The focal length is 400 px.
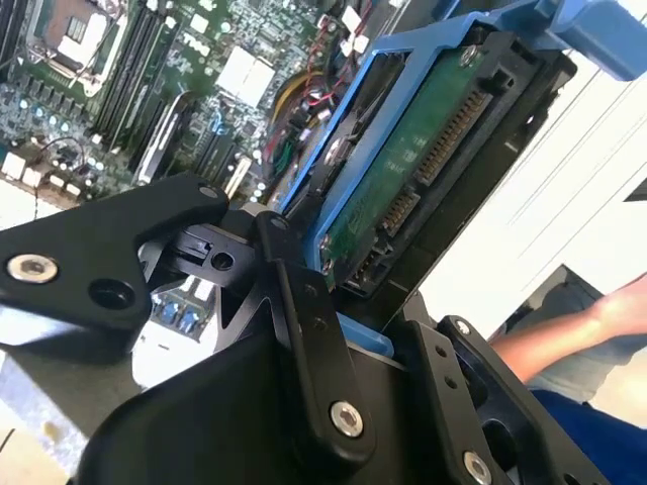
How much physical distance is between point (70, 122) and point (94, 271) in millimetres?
431

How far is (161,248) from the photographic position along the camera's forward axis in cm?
9.6

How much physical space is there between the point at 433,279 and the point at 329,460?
50.4 centimetres

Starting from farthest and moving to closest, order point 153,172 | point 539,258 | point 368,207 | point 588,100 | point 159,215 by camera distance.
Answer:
point 539,258
point 588,100
point 153,172
point 368,207
point 159,215

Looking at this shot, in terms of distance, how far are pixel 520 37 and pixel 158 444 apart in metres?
0.11

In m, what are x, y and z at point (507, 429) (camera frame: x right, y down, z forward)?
(0.046, 0.047, 0.098)

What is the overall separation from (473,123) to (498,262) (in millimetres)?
481

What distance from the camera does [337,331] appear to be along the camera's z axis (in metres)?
0.08

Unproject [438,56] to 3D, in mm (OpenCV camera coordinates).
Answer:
(34, -55, 118)

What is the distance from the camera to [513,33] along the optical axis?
92mm

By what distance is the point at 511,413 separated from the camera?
9.9cm

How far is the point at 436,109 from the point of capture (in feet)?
0.35

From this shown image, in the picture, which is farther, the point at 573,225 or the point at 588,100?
the point at 573,225

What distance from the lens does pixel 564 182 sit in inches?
19.22

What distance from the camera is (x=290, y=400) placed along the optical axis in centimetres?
6.9

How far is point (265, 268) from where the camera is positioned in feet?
0.33

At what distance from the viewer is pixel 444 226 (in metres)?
0.11

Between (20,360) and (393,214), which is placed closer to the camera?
(20,360)

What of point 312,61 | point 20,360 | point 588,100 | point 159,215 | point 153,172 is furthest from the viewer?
point 588,100

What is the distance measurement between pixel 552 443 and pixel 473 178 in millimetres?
65

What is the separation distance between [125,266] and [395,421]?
6.2 cm

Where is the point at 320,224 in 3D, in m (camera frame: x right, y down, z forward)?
(0.000, -0.005, 0.135)
